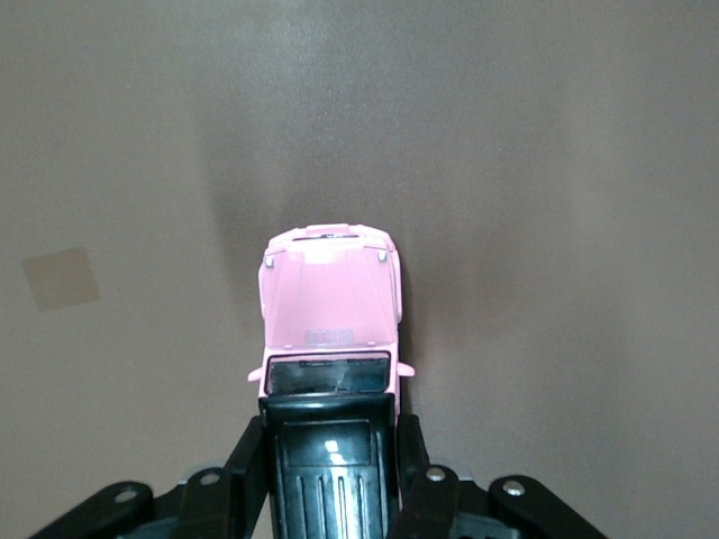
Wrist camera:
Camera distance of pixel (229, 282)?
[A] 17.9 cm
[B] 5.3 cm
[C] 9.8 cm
A
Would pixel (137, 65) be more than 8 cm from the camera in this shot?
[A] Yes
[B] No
A
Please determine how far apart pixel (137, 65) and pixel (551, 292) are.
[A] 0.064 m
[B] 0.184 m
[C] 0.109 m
B
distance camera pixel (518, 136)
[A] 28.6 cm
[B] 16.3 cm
B
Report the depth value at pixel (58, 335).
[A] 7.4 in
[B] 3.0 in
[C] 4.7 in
A
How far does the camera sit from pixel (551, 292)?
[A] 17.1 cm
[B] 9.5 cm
A
